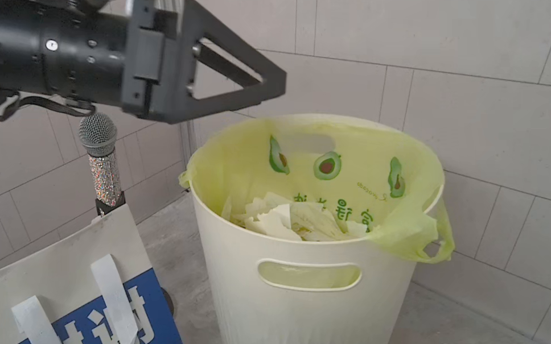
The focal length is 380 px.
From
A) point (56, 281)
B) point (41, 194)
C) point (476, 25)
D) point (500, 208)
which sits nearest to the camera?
point (56, 281)

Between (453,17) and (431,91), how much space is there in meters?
0.089

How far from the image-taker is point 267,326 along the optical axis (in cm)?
40.8

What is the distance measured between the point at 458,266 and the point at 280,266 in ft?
1.385

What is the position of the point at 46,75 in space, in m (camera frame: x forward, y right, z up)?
(0.234, -0.155, 0.061)

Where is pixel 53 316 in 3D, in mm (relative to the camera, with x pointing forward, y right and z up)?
(362, -238, -146)

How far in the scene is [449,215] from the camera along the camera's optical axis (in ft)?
2.118

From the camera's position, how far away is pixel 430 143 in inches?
24.48

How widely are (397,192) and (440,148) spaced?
0.152m

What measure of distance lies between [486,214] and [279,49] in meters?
0.391

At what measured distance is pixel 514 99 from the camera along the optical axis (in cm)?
54.7

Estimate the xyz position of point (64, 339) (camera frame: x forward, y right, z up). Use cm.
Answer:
(36.8, -23.0, -17.2)

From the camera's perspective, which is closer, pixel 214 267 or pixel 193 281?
pixel 214 267

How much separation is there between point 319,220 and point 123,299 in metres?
0.285

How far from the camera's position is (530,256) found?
23.94 inches

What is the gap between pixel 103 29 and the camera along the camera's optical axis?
0.234m

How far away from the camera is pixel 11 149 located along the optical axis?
62.9 cm

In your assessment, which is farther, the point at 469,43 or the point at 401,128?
the point at 401,128

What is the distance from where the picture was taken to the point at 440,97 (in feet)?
1.935

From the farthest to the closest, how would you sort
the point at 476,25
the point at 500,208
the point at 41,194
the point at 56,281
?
the point at 41,194 > the point at 500,208 > the point at 476,25 > the point at 56,281

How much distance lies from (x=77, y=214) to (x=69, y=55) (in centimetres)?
64.2

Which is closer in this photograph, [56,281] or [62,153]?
[56,281]

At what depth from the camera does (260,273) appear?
0.366 m
